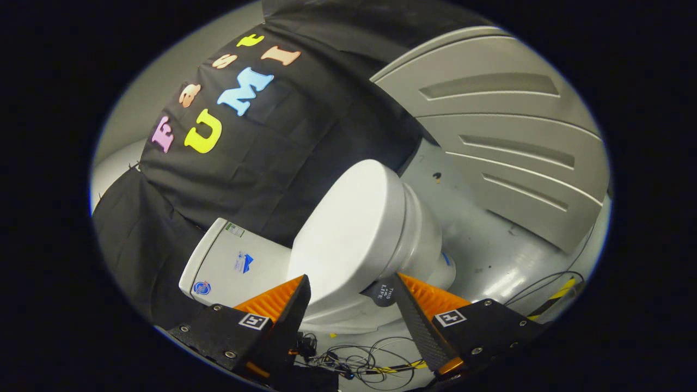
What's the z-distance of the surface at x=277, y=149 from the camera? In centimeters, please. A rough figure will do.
92 centimeters
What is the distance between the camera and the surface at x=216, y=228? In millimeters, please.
444 millimeters
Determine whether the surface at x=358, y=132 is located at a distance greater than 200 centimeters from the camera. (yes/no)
no
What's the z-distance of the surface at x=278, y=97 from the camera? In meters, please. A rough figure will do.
0.81 meters
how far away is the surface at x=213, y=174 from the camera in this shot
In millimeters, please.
862 millimeters
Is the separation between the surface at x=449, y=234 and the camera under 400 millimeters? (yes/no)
no
